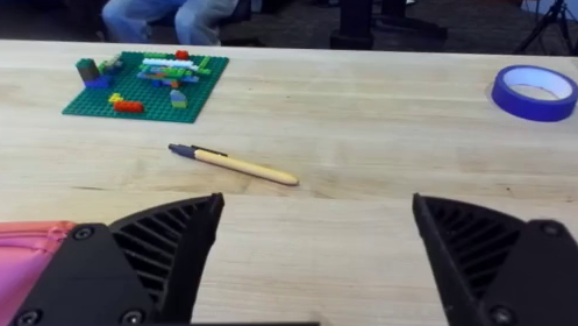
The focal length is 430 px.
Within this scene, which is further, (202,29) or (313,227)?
(202,29)

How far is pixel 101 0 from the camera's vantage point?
1.871 meters

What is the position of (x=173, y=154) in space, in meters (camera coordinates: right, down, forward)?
(-0.121, -0.009, 0.459)

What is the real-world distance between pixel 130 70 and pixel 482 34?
2.483 metres

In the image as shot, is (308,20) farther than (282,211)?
Yes

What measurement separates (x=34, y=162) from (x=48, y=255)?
22.4cm

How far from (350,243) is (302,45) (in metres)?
2.173

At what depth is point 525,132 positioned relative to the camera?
0.470 meters

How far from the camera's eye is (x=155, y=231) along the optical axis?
0.157 m

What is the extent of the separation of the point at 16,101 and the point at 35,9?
132.1 centimetres

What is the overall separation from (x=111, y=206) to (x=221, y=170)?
106mm

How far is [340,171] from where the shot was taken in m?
0.429

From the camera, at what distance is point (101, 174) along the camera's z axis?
0.437 metres

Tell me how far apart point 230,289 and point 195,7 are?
1.610m

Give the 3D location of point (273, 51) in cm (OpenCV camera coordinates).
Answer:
(-2.2, -16.6, 63.8)

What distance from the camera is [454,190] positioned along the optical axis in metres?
0.403

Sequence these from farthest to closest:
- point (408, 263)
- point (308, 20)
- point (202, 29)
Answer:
point (308, 20), point (202, 29), point (408, 263)

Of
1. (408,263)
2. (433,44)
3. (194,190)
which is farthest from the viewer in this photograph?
(433,44)

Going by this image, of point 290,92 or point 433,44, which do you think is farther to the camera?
point 433,44

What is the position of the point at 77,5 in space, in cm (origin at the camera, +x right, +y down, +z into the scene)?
(-81.9, -61.3, 170.6)

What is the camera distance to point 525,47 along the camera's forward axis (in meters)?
2.205

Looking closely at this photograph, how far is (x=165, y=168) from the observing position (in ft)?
1.445

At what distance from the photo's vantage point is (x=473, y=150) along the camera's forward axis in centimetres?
44.7
